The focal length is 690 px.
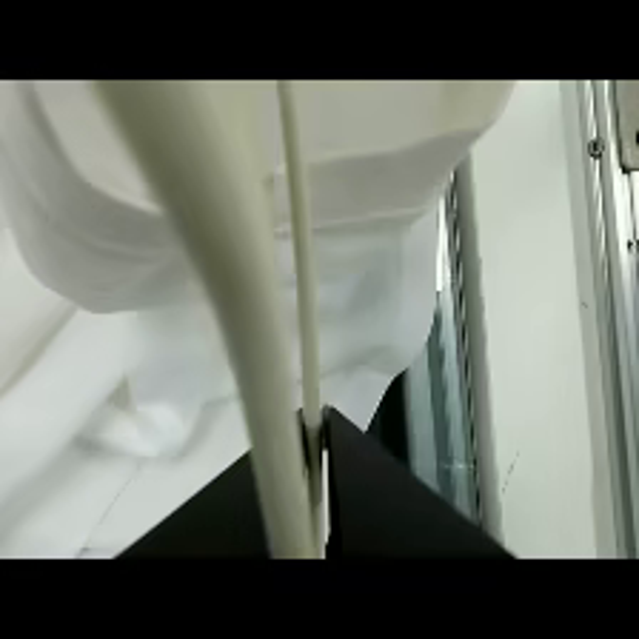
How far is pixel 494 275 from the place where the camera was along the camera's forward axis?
0.340 meters

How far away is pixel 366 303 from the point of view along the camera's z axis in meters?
0.304

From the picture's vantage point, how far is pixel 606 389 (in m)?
0.360

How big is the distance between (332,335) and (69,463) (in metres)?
0.120

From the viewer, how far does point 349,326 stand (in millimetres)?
304

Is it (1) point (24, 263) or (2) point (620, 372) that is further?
(2) point (620, 372)

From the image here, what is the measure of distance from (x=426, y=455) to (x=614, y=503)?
11.2 cm

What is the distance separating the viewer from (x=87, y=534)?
0.883 ft

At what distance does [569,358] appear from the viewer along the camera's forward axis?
35.4 cm

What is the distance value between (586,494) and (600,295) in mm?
104

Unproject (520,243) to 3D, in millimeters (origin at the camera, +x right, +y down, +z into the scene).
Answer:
(112, -44, 346)

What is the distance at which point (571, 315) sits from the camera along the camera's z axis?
14.00 inches

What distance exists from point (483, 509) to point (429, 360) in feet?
0.258

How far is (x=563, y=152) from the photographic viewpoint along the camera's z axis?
1.169ft

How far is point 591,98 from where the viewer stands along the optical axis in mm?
357

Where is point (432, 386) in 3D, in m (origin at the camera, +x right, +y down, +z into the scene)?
(0.065, 0.027, 0.334)

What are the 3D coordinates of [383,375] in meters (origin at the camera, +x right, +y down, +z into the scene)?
(0.039, 0.021, 0.318)

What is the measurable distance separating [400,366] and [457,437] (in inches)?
2.09

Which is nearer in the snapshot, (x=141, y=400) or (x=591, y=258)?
(x=141, y=400)

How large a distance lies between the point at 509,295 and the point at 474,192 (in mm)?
54

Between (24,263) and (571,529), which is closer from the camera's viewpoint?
(24,263)
